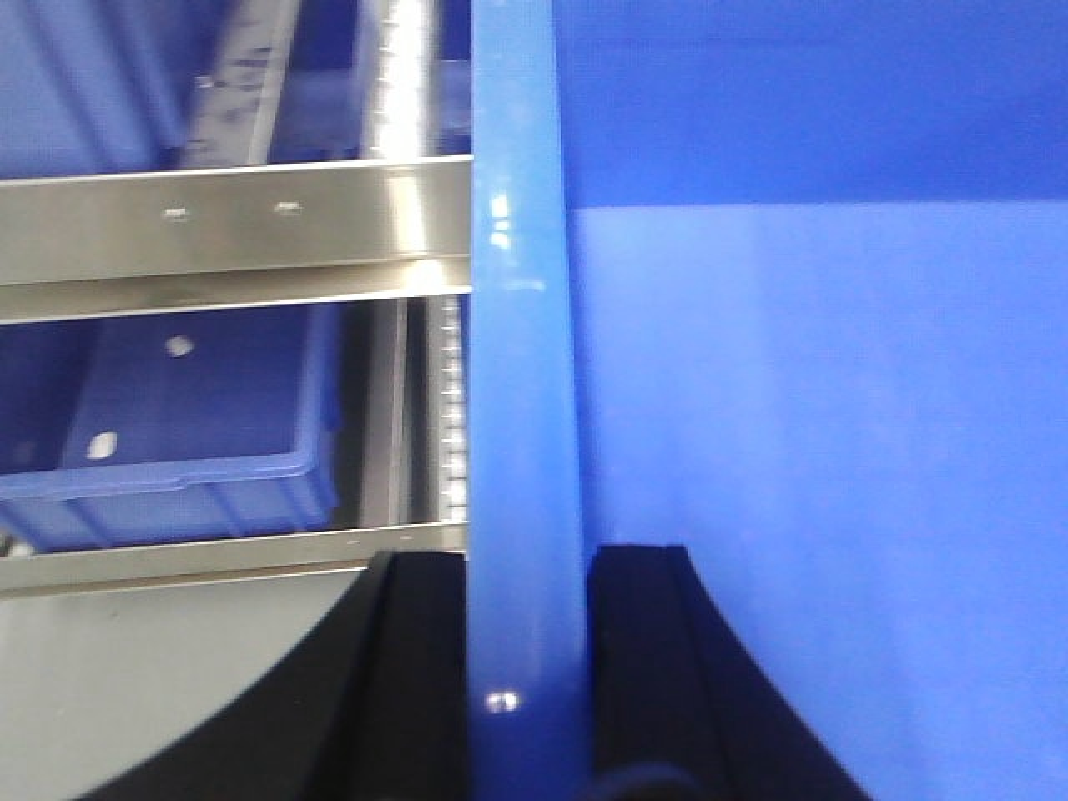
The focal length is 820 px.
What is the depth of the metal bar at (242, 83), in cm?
46.7
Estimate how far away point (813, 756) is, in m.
0.071
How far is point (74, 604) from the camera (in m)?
1.133
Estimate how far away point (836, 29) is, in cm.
27.5
